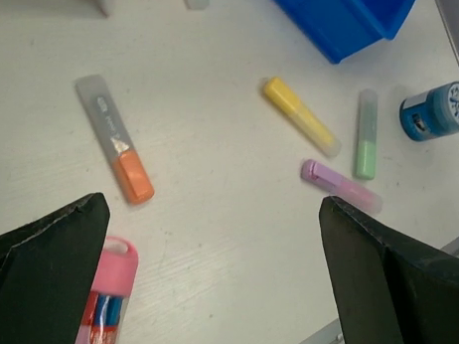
Q: How broad is the orange highlighter? (in centimeters) Return JSON.
A: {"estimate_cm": 2.4}
Q: I'd like the real length of the orange highlighter, please. (in centimeters) Return JSON.
A: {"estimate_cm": 12.0}
Q: Say the depth of the blue-lidded jar. (in centimeters) Return JSON.
A: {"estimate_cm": 48.0}
Q: Find which of the orange highlighter and the white label @ (410, 101) lies farther from the camera. Return JSON.
A: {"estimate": "white label"}
